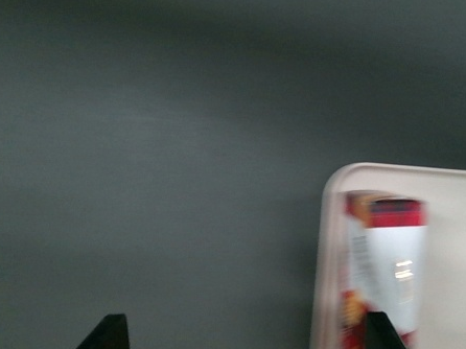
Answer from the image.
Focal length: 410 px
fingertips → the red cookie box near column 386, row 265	15.9 cm.
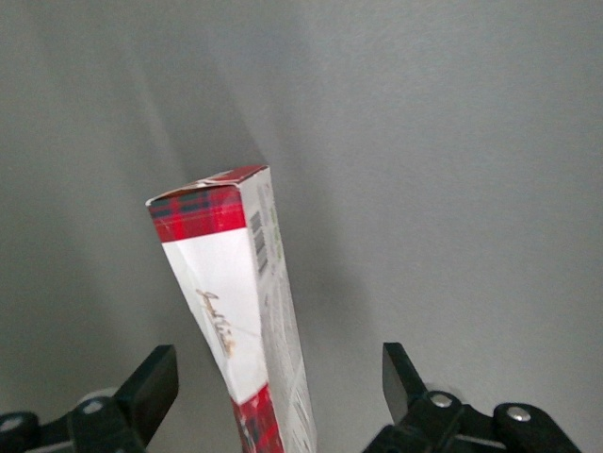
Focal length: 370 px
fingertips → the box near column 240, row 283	3.4 cm.
